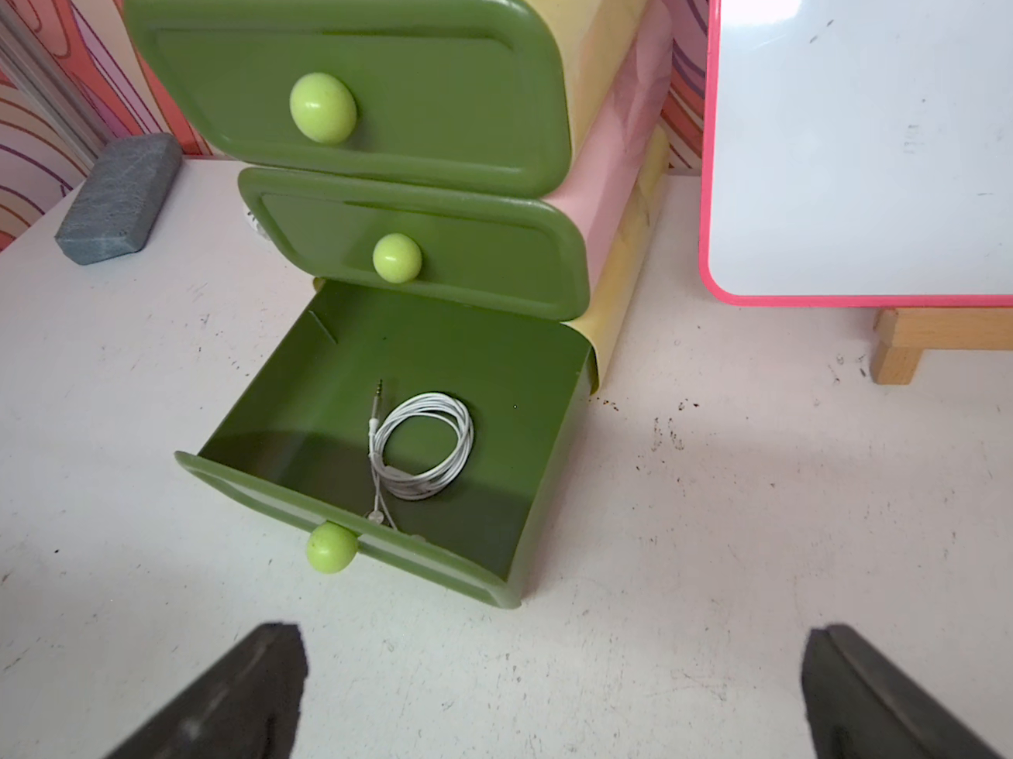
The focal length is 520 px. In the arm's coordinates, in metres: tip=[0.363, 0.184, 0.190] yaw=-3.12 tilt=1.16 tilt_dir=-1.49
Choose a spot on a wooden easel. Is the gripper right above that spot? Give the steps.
Wooden easel: pixel (987, 332)
Going straight down, the gripper lands at: (609, 753)
Gap right in the image ≈ 0.209 m
Gap up in the image ≈ 0.165 m
Image right, in the arm's axes = (cos(yaw), sin(yaw)) = (cos(-3.12), sin(-3.12)) = (-1.000, -0.022)
Image up, in the arm's axes = (-sin(yaw), cos(yaw)) = (0.022, -1.000)
Move = gap right · image right + gap up · image up = 0.209 · (-1.000, -0.022) + 0.165 · (0.022, -1.000) = (-0.205, -0.170) m
Goal = tip + move = (0.363, 0.184) + (-0.205, -0.170) = (0.158, 0.014) m
Distance to move = √((-0.205)² + (-0.170)²) = 0.266 m
Lined up (within 0.02 m)? 0.266 ≥ 0.02, so no
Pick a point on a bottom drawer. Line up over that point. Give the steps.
Bottom drawer: pixel (285, 451)
Going straight down, the gripper lands at: (609, 753)
Gap right in the image ≈ -0.203 m
Gap up in the image ≈ 0.149 m
Image right, in the arm's axes = (cos(yaw), sin(yaw)) = (cos(-3.12), sin(-3.12)) = (-1.000, -0.022)
Image up, in the arm's axes = (-sin(yaw), cos(yaw)) = (0.022, -1.000)
Move = gap right · image right + gap up · image up = -0.203 · (-1.000, -0.022) + 0.149 · (0.022, -1.000) = (0.206, -0.145) m
Goal = tip + move = (0.363, 0.184) + (0.206, -0.145) = (0.569, 0.039) m
Distance to move = √(0.206² + (-0.145)²) = 0.252 m
Lined up before the move (within 0.02 m)? 0.252 ≥ 0.02, so no
